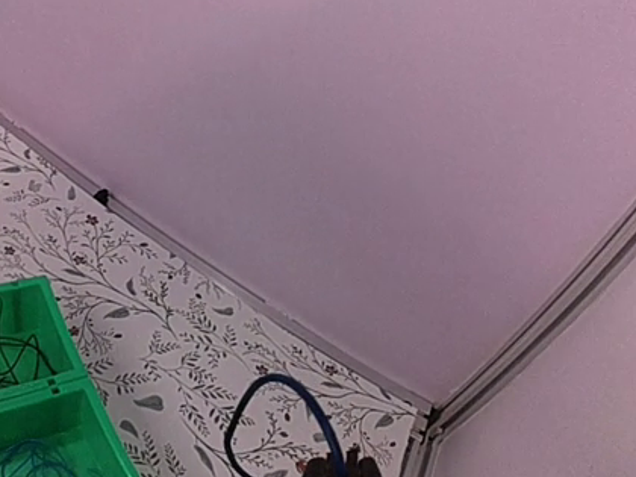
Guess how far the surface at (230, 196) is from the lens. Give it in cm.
63.2
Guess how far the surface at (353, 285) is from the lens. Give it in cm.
62.9
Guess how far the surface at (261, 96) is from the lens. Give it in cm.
55.2
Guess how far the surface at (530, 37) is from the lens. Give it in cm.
42.4
